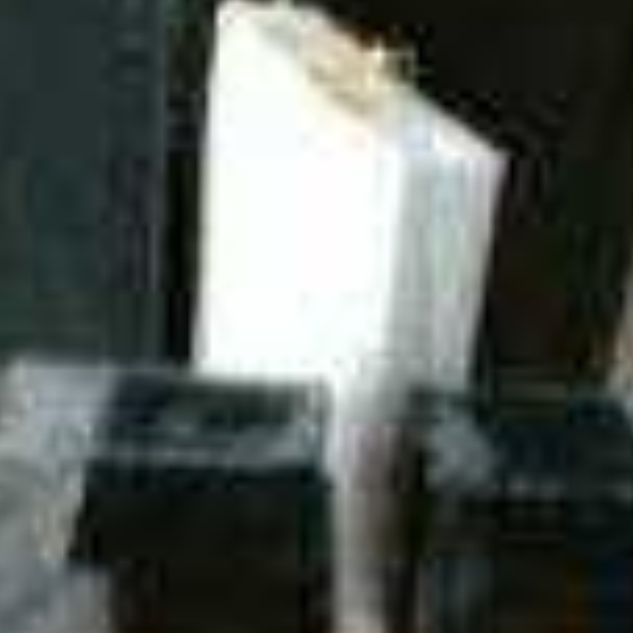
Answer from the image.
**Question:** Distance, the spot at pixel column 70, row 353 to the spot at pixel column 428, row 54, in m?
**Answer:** 0.044 meters.

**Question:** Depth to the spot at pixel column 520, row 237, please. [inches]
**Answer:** 4.2 inches.

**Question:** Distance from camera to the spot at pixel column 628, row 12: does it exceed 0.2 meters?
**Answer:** No.

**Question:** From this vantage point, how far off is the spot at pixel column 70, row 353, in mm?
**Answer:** 116 millimeters.

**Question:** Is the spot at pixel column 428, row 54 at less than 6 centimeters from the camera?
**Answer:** No.

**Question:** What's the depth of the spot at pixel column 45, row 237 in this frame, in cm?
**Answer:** 11.8 centimeters.

